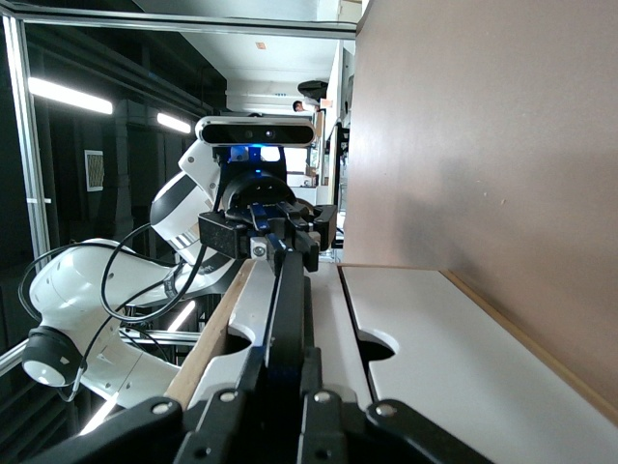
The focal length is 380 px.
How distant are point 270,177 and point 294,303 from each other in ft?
0.62

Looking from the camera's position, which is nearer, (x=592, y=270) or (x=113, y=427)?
(x=113, y=427)

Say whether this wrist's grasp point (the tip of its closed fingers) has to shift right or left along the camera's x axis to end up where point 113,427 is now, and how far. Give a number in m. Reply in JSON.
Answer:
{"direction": "left", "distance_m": 0.044}

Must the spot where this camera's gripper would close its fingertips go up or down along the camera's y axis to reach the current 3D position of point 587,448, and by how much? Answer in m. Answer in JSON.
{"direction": "down", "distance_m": 0.022}

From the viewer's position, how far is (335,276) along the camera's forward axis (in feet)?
1.03

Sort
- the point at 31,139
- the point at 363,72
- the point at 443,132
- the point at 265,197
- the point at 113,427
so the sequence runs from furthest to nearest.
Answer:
1. the point at 31,139
2. the point at 363,72
3. the point at 443,132
4. the point at 265,197
5. the point at 113,427

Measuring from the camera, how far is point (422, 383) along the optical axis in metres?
0.17

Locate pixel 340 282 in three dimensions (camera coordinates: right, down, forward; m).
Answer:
(0.023, 0.040, 0.303)

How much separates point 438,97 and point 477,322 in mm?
288

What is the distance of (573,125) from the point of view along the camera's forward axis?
0.21 m

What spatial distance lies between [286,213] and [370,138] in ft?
2.07

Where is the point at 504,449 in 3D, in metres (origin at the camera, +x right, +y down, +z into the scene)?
(0.072, 0.080, 0.137)

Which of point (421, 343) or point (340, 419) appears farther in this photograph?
point (421, 343)

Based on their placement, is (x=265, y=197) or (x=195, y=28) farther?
(x=195, y=28)

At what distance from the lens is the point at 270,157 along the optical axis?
361 millimetres

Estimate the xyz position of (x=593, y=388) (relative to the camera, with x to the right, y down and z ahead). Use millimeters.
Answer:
(141, 77, 185)

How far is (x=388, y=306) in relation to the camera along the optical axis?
262 millimetres

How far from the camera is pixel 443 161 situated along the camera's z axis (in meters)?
0.41

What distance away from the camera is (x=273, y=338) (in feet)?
0.48

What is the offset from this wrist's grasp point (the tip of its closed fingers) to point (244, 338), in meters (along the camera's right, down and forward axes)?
(-0.028, 0.001, 0.052)

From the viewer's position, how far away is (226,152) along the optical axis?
13.94 inches

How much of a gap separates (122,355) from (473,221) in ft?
1.92

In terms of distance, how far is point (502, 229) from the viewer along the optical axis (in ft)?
0.92

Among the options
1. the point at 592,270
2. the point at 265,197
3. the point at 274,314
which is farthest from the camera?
the point at 265,197

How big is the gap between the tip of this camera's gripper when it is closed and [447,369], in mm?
83

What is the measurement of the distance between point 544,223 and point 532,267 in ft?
0.10

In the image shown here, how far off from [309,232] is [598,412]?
0.20 m
